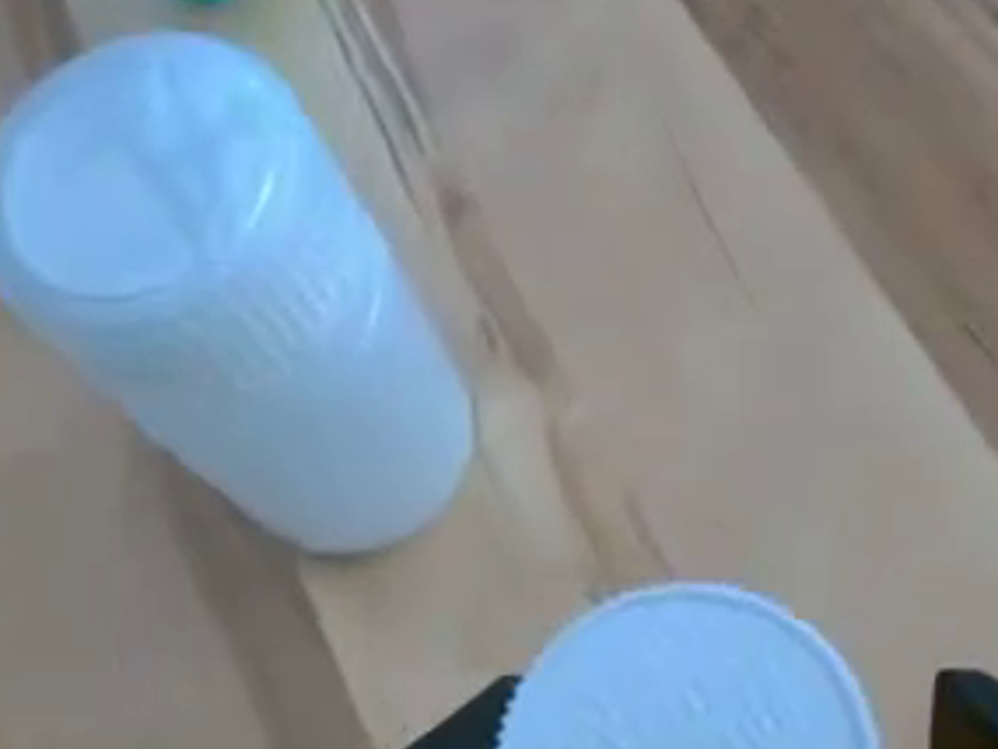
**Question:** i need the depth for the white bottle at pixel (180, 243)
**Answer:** About 9.4 cm

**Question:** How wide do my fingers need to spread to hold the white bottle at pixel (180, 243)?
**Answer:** About 2.9 cm

